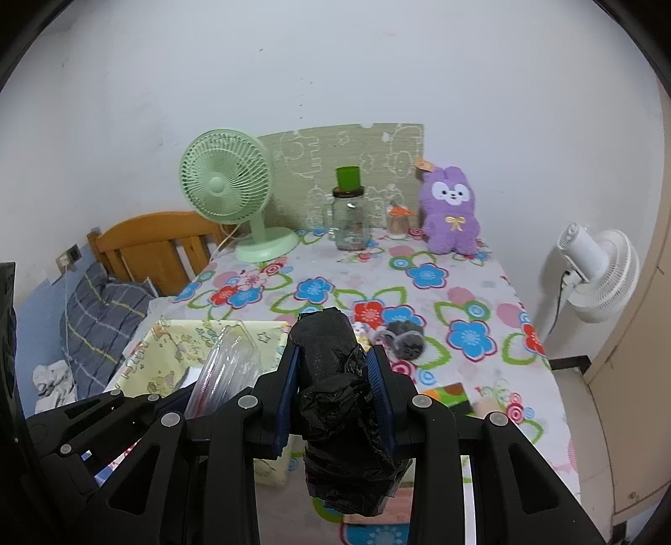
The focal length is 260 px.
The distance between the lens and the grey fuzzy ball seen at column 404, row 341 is 31.2 cm.
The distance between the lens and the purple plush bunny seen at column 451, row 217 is 50.9 cm.
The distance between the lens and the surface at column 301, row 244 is 65.2 cm.
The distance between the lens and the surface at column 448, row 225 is 51.1 cm.
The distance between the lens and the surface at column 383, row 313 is 40.8 cm.
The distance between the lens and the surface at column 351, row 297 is 45.1 cm.
